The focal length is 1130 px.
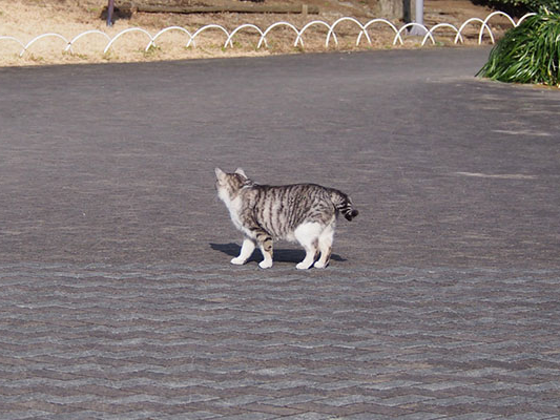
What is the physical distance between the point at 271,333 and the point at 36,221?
4472 millimetres

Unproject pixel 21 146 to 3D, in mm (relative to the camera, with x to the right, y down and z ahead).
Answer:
(-3646, -897, 15934)

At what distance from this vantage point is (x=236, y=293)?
8444mm

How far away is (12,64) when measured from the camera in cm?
2653

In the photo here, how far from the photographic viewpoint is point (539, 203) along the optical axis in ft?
40.3

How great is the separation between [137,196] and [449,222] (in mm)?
3478

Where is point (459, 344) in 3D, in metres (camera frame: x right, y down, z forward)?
(1.14, 0.86, 7.20)

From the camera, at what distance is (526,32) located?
24.4m

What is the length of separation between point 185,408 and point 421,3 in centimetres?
2920

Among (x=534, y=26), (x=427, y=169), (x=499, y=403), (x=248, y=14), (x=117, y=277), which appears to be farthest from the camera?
(x=248, y=14)

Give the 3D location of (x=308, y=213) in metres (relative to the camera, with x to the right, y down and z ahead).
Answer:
(0.22, 0.03, 8.95)

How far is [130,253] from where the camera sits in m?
9.78

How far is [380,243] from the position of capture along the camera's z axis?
33.9 ft

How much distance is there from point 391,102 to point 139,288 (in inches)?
492

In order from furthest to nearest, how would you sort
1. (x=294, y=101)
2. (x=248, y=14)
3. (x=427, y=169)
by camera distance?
(x=248, y=14), (x=294, y=101), (x=427, y=169)

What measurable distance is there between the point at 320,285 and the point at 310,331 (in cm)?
133

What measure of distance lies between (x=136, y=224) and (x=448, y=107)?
10.2 meters

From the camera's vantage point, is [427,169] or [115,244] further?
[427,169]

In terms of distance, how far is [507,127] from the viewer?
1815cm

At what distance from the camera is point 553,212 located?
1179cm

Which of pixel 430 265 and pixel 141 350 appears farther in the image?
pixel 430 265

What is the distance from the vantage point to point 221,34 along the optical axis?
32.2 meters

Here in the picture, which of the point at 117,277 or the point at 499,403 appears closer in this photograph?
the point at 499,403
